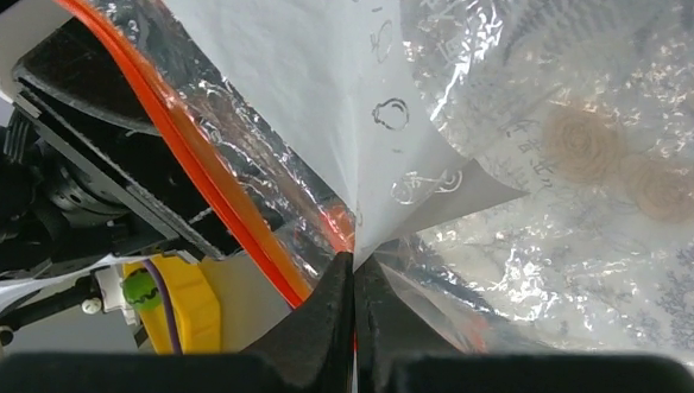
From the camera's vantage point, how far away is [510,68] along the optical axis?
0.252m

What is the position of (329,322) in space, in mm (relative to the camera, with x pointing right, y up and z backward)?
(-3, -22, -91)

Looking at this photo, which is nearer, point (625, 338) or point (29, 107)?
point (29, 107)

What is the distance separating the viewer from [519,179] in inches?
10.29

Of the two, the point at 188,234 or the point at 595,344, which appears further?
the point at 595,344

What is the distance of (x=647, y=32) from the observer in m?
0.195

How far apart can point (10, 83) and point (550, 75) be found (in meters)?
0.218

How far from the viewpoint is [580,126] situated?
0.227 m

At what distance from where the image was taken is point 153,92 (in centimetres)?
15.7

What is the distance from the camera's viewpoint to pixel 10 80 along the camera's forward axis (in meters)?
0.178

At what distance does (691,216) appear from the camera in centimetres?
19.6

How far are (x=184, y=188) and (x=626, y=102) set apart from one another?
18.1cm

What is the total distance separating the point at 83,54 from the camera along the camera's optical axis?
172mm

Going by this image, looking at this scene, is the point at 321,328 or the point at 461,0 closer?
the point at 321,328

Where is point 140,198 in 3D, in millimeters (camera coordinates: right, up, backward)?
(-77, -1, -194)

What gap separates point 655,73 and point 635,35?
0.017 metres

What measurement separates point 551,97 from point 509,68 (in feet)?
0.092
